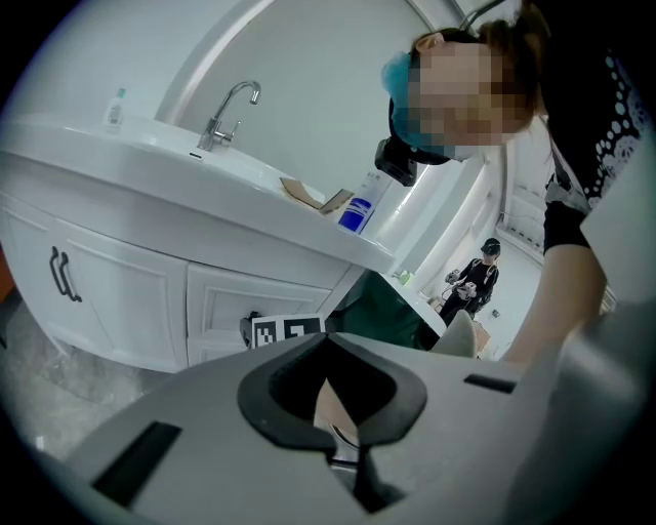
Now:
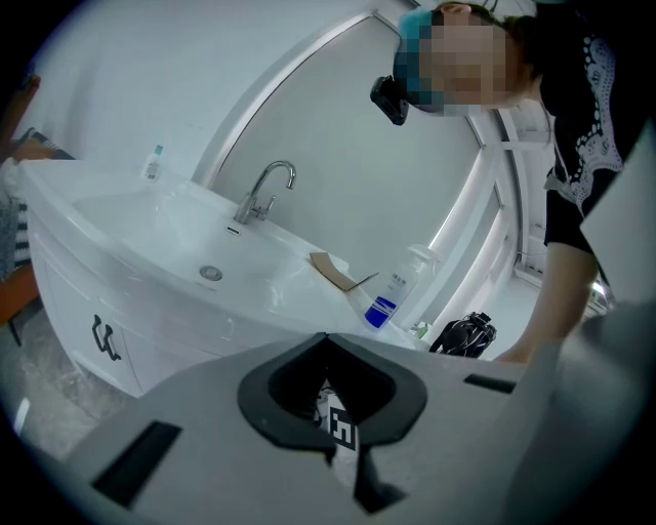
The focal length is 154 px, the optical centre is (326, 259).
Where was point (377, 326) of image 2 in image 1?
[354, 230]
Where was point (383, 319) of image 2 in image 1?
[359, 221]
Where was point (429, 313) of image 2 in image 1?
[410, 261]
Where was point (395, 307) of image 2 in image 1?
[370, 206]
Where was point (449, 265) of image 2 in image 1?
[430, 210]
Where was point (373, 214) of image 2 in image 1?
[350, 150]
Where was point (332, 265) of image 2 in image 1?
[307, 193]
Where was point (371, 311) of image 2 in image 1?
[346, 214]
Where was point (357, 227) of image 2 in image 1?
[333, 163]
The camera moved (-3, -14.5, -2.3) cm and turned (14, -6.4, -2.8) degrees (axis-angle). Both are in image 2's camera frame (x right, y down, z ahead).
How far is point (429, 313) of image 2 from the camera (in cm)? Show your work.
Match in image 1: (410, 261)
Lens distortion: too large to triangulate
Depth by eye ~ 161.7 cm
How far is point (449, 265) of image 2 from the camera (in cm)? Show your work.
Match in image 1: (430, 210)
Lens distortion: too large to triangulate
Depth by eye ~ 111.6 cm
